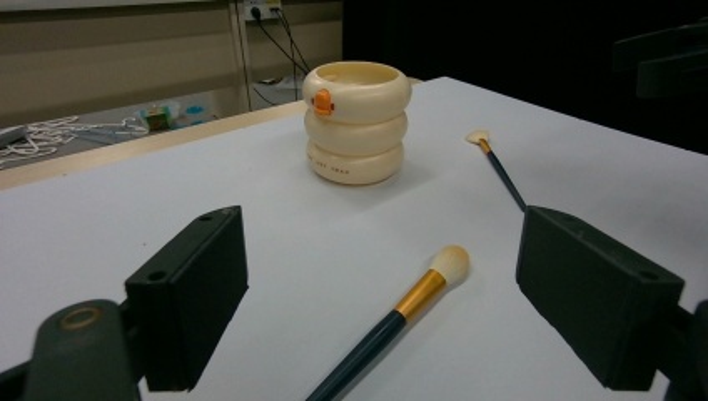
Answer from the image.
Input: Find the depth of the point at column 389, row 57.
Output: approximately 139.2 centimeters
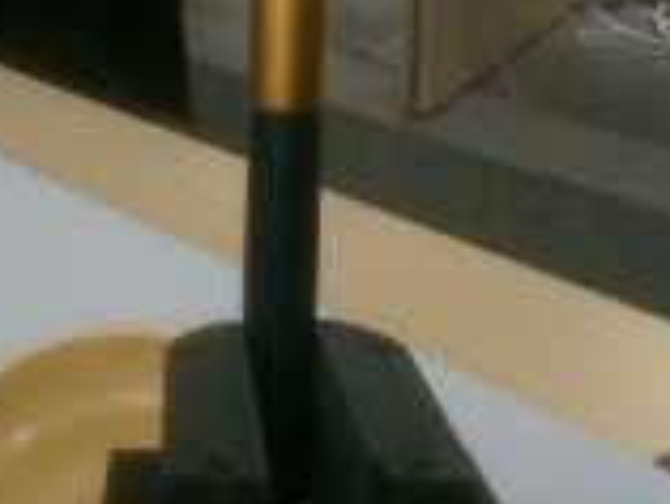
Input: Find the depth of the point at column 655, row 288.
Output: approximately 147.7 centimeters
